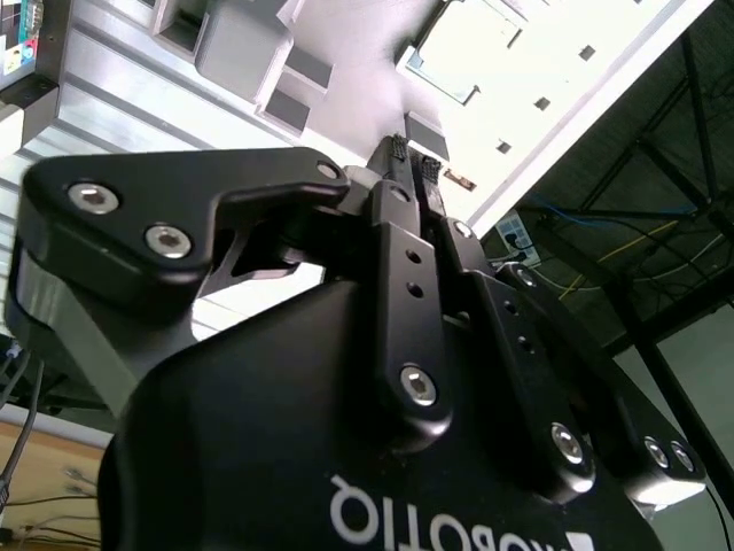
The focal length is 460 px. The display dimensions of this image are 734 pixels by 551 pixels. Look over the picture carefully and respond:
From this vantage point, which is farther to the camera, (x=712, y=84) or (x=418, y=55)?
(x=712, y=84)

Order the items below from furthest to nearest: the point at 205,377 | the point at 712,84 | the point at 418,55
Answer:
the point at 712,84, the point at 418,55, the point at 205,377

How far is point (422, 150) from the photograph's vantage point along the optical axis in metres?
0.297

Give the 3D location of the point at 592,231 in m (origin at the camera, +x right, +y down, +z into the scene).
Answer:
(0.705, -0.132, 1.400)

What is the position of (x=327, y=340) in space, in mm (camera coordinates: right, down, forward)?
(-6, 12, 79)

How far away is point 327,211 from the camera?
0.375 ft

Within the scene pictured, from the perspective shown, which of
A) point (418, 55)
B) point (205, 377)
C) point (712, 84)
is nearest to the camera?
point (205, 377)

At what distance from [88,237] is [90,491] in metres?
1.233

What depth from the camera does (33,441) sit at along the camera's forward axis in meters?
0.910

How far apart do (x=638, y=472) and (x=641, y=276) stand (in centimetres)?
167.9

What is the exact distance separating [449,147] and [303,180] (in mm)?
261

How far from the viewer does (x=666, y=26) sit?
0.286 metres

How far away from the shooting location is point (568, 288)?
1.532 m

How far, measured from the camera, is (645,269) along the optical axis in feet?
4.916

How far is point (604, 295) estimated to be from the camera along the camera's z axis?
1565mm

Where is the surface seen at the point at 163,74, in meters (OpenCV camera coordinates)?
(-0.143, -0.142, 0.321)

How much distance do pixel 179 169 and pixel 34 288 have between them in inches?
1.27

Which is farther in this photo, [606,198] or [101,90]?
[606,198]

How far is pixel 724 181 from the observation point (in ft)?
4.266

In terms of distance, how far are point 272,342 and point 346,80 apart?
0.274 m

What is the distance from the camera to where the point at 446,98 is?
0.315 m

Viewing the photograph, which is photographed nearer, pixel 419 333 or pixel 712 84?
pixel 419 333

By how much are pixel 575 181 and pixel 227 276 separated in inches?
53.47
